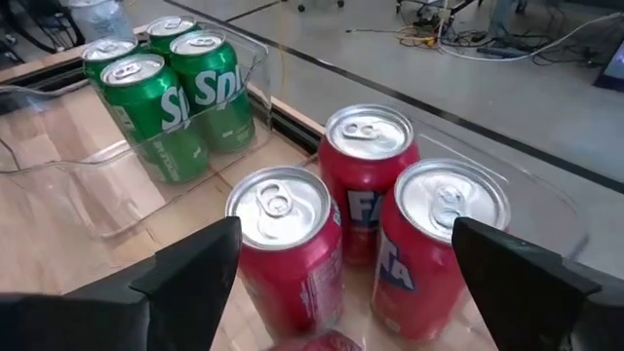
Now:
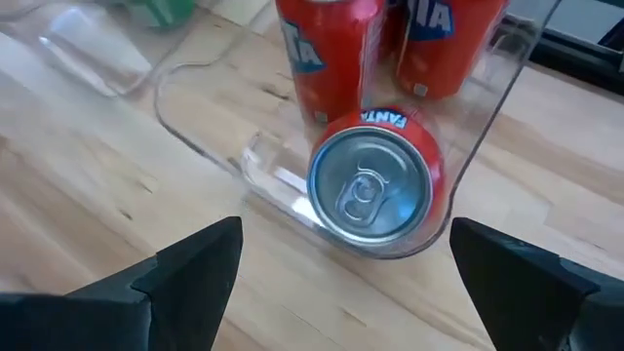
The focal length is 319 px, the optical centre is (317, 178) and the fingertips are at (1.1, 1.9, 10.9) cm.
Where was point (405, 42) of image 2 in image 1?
[376, 276]
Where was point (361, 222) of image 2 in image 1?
out of view
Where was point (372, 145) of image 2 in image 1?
out of view
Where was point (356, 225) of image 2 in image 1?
out of view
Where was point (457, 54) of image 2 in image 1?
[426, 310]
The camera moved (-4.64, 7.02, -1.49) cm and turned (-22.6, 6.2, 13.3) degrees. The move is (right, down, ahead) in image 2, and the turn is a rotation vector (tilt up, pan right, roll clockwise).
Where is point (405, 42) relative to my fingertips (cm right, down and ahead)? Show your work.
In image 1: (376, 276)
Lens distortion: small
Without the rotation = (376, 276) rotated by (22.6, -6.2, -13.3) degrees = (345, 136)
Shift in y = 136 − 42 = 94 px
Pixels from centre = 136 − 178 = -42 px
Depth = (focal length × move down − pixels from centre × move ahead) / shift = (319 × 7.02 − (-42) × (-1.49)) / 94 = (2239.38 − 62.58) / 94 = 2176.8 / 94 = 23.2 cm
Right of the camera = (x − centre x) × depth / focal length = (405 − 317) × 23.2 / 319 = 6.4 cm
Down from the camera = (y − centre y) × depth / focal length = (42 − 178) × 23.2 / 319 = -9.9 cm
From the fingertips = (right, down, depth) − fingertips = (6.4, -9.9, 23.2) − (1.1, 1.9, 10.9) = (5.3, -11.8, 12.3) cm
Would the fingertips close on that exact spot? no
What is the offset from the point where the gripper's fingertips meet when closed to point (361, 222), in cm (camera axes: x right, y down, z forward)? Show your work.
In image 1: out of view, so can't triangulate
Depth by eye ≈ 13.9 cm
Right of the camera = (x − centre x) × depth / focal length = (361 − 317) × 13.9 / 319 = 1.9 cm
Down from the camera = (y − centre y) × depth / focal length = (222 − 178) × 13.9 / 319 = 1.9 cm
From the fingertips = (right, down, depth) − fingertips = (1.9, 1.9, 13.9) − (1.1, 1.9, 10.9) = (0.8, 0.0, 3.0) cm
Would the fingertips close on that exact spot? no
